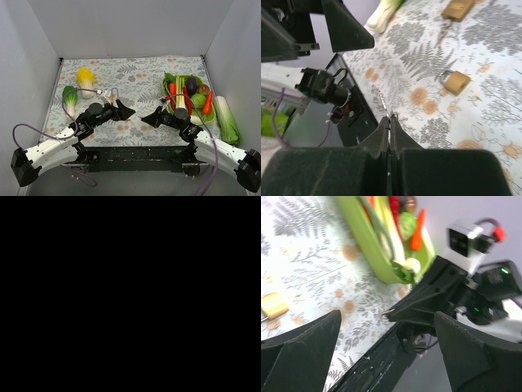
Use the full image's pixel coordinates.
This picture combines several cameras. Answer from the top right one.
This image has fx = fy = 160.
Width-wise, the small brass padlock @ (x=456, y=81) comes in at 4 centimetres.
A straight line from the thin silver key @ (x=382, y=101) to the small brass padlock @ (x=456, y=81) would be 18 centimetres long.
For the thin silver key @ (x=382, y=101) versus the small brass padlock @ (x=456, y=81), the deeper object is the thin silver key.
